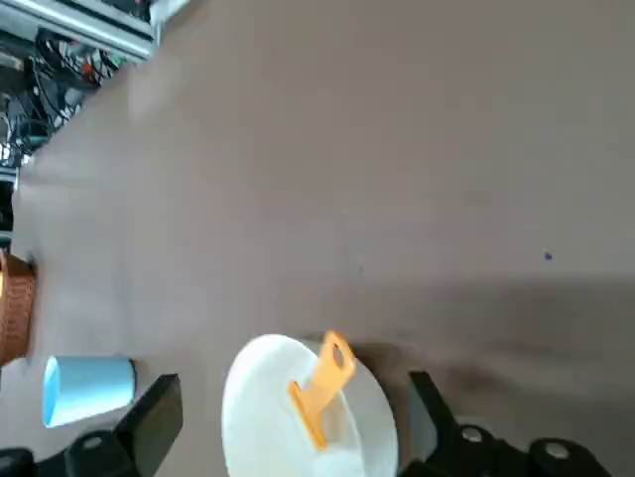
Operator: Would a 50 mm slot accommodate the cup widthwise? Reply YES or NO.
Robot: NO.
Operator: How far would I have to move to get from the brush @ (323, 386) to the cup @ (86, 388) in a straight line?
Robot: Approx. 356 mm.
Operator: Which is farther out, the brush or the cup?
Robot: The cup.
